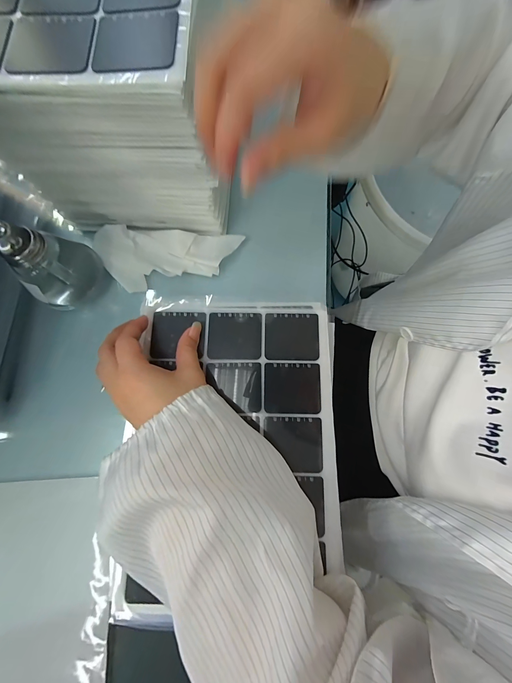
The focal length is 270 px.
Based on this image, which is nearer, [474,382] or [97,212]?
[474,382]

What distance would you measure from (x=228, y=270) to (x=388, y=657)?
0.350 metres

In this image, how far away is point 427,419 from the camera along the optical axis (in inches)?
9.75

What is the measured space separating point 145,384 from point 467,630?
11.30 inches

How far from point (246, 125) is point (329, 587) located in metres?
0.330

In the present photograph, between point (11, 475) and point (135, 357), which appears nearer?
point (135, 357)

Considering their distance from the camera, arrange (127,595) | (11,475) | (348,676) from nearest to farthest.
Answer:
(348,676), (127,595), (11,475)

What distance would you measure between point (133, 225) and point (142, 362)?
0.205 metres

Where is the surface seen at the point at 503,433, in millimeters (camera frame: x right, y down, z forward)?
(179, 67, 193)

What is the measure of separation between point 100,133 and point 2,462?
336mm

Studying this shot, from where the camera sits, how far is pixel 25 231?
0.848ft

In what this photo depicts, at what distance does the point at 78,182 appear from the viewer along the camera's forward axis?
0.267 metres

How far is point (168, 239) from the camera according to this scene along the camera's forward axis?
0.318 metres

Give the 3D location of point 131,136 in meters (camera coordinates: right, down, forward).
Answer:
(-0.101, -0.166, 0.217)

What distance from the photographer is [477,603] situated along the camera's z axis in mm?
175

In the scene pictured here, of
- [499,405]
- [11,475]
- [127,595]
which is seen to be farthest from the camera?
[11,475]

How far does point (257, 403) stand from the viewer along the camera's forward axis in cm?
26.2

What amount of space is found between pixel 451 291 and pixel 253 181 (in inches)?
8.21

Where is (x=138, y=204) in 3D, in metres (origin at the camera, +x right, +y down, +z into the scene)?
(-0.130, -0.151, 0.294)

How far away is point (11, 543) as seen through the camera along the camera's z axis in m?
0.266

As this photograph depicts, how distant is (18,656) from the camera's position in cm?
24.4

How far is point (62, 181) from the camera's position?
0.266m

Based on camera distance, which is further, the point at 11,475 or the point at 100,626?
the point at 11,475
